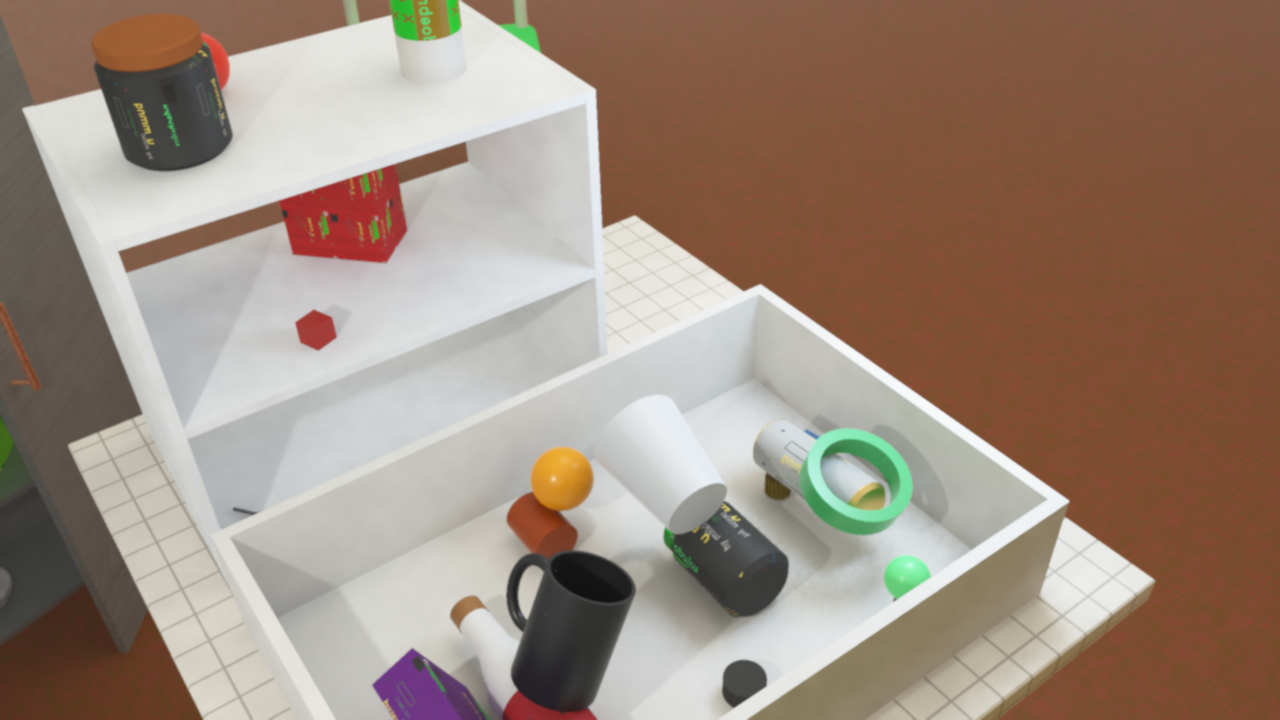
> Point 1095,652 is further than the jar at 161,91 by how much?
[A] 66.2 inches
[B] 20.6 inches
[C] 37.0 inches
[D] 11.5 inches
C
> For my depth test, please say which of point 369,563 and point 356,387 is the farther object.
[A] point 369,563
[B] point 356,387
B
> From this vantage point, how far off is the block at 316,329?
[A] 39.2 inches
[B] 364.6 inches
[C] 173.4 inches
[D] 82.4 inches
A
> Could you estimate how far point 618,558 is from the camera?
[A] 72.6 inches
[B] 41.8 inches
B
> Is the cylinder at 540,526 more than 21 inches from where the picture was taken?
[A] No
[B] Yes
B
